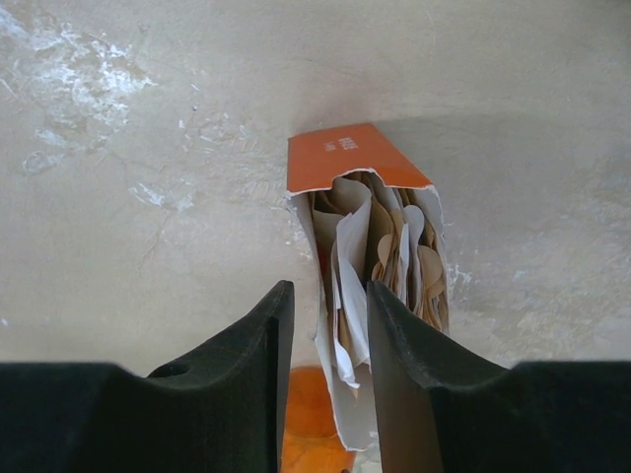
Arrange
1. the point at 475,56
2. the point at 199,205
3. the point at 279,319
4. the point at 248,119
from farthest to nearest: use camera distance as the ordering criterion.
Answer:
the point at 199,205, the point at 248,119, the point at 475,56, the point at 279,319

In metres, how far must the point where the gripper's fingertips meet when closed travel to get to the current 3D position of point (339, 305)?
0.025

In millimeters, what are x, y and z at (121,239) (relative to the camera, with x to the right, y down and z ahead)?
(-143, 3, 323)

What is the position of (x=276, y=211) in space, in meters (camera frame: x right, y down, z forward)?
(-0.027, -0.018, 0.304)

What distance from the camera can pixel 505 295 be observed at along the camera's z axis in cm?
31.7

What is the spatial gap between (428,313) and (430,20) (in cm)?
17.7

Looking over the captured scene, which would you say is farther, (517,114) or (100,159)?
(100,159)

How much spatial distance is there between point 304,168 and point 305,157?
0.084ft

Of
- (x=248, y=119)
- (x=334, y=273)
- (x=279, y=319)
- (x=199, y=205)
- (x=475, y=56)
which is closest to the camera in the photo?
(x=279, y=319)

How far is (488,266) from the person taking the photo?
308 mm

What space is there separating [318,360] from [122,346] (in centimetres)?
16.6

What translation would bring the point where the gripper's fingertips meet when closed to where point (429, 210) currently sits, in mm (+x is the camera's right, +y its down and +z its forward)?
(41, -28, 24)

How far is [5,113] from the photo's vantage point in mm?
291

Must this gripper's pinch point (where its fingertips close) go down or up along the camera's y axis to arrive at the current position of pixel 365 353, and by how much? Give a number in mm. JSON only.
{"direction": "down", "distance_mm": 31}

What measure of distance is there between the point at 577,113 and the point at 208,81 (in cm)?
23.2

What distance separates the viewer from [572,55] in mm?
248

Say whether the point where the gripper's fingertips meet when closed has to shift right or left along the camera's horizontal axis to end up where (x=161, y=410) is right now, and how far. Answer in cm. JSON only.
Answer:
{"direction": "left", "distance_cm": 2.1}

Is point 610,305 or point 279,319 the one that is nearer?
point 279,319

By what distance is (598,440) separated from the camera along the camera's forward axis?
0.029 metres

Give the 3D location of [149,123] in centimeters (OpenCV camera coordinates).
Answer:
(-10.9, -7.4, 28.6)

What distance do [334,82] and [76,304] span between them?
26.7 cm

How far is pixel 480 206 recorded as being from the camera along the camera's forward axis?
290 millimetres

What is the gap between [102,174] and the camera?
0.303 m

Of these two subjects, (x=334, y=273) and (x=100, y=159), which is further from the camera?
(x=100, y=159)

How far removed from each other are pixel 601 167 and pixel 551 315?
0.387ft

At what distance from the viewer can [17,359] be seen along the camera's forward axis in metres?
0.382

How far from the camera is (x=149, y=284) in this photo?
0.337 meters
